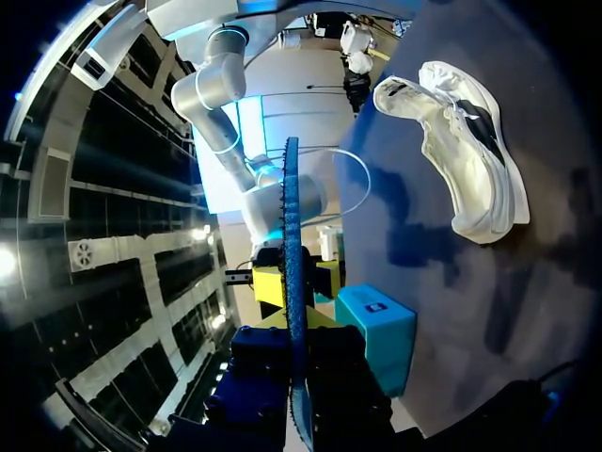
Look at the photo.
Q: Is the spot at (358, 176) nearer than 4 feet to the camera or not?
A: Yes.
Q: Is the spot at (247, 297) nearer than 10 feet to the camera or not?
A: Yes.
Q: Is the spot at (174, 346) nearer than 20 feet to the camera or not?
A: Yes.
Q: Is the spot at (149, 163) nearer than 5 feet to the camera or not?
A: No.
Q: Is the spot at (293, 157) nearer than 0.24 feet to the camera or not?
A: No.
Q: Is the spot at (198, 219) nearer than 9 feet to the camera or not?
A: No.
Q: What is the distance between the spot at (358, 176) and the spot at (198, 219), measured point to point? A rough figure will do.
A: Roughly 18 feet.
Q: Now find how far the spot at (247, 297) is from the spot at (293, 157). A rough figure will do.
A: Roughly 9 feet.
